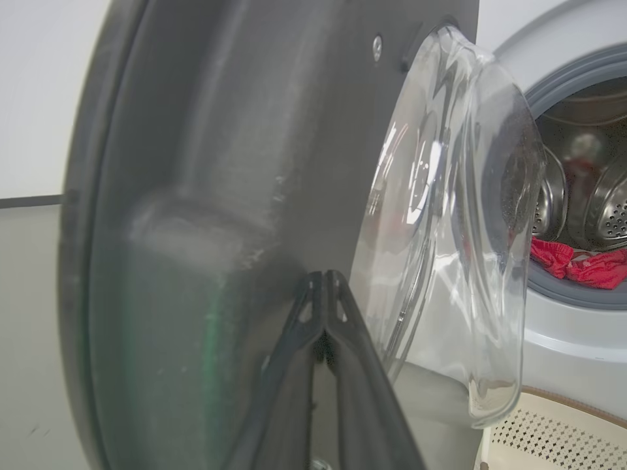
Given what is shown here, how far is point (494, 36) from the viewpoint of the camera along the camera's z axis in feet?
1.24

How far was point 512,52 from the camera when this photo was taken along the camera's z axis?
38.5cm

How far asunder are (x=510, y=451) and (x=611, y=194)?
0.57m

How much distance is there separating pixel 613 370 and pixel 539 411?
0.453 feet

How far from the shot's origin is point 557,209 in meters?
0.72

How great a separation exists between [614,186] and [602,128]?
124 millimetres

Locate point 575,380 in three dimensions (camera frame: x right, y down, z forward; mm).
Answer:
(417, 232, 470)

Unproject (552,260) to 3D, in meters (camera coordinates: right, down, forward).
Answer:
(0.383, 0.040, 0.491)

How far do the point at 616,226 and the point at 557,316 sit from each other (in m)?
0.37

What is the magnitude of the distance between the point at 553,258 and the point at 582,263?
0.129ft

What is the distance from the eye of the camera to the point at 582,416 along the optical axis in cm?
47.3

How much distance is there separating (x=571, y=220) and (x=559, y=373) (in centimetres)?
40.1

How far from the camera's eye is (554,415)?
19.49 inches

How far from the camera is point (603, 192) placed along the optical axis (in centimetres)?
65.5

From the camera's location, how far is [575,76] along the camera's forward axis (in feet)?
1.18

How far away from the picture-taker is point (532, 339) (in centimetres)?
48.7

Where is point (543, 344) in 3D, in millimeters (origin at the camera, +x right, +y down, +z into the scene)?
(365, 175, 480)

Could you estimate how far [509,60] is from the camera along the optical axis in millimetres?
390
